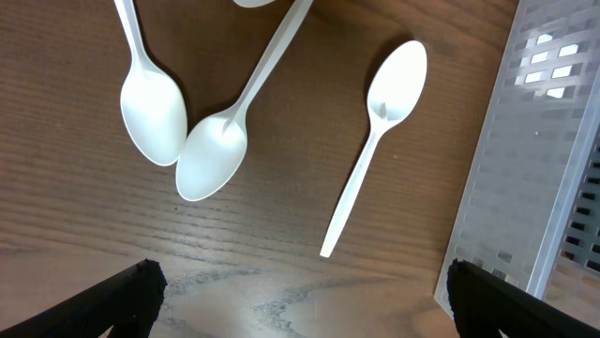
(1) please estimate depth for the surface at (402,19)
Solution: Maybe 22.1 cm.
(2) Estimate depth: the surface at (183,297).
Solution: 21.9 cm.
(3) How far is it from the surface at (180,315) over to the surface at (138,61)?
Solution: Approximately 17.7 cm.
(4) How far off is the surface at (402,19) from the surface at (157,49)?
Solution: Around 17.1 cm.
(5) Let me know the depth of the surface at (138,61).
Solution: Roughly 18.5 cm from the viewpoint.
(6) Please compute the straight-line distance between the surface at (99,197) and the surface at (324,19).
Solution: I get 19.3 cm.
